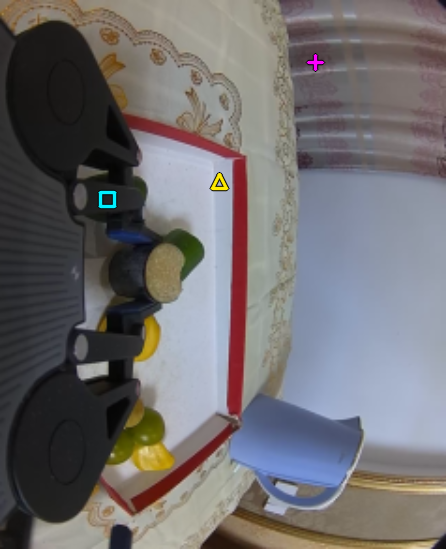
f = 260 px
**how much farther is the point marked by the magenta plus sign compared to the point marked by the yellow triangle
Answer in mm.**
331

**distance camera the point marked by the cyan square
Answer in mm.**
73

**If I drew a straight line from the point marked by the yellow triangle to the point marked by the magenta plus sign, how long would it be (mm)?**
741

